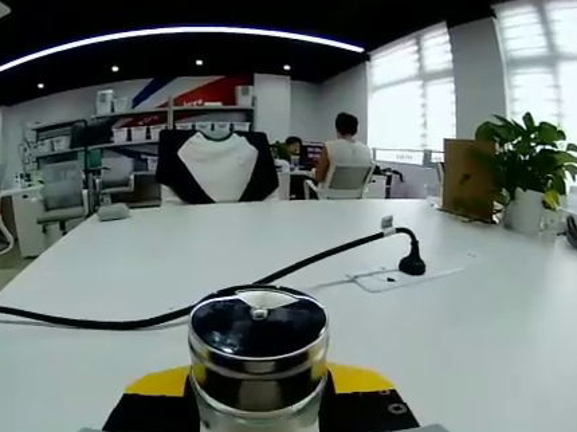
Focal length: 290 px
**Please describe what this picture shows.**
The picture shows an office with a large white table on which a black cable lies, a shiny-topped cylindrical object in the foreground, a leafy plant to the right, and shelves, chairs and seated people in the background.

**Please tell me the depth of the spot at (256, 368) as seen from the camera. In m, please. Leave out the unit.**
0.07

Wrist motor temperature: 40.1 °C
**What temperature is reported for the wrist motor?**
40.1 °C

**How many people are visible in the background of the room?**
Two people are visible in the background.

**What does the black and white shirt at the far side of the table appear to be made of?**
The shirt appears to be made of fabric.

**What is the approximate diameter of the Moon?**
The Moon is approximately 3,474 kilometres in diameter.

